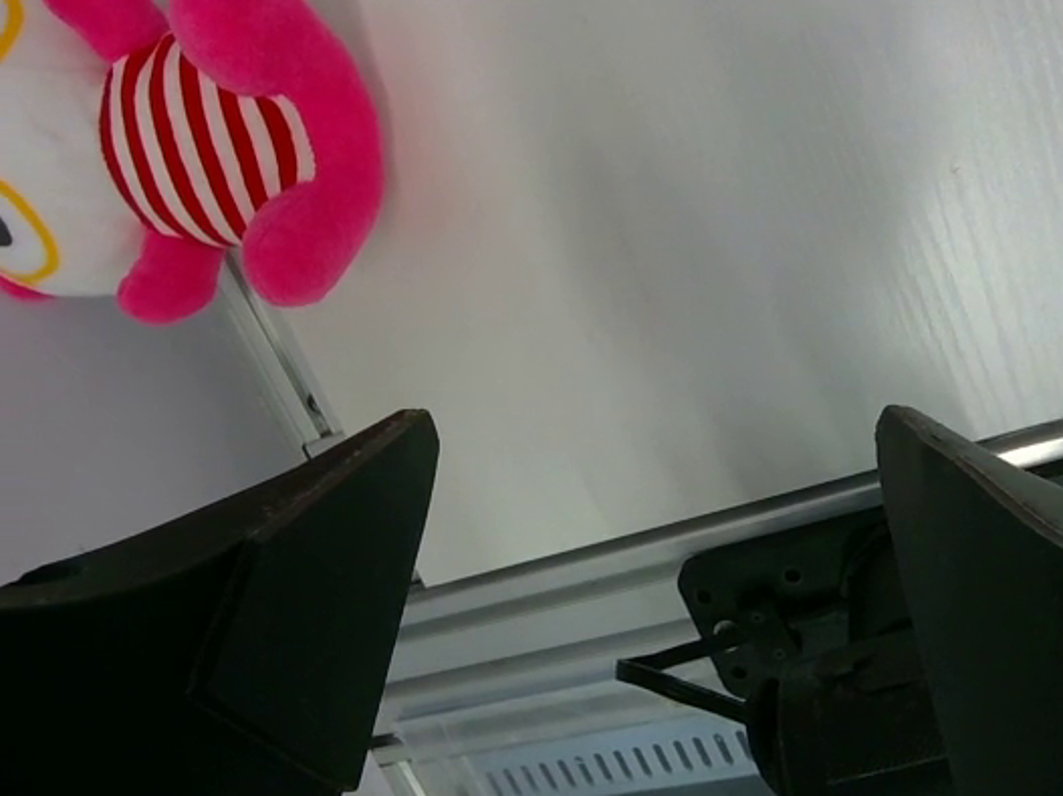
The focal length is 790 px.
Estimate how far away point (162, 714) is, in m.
0.069
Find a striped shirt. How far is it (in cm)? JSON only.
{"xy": [200, 154], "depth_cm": 27.1}
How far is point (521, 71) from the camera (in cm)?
29.7
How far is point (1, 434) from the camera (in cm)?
31.4
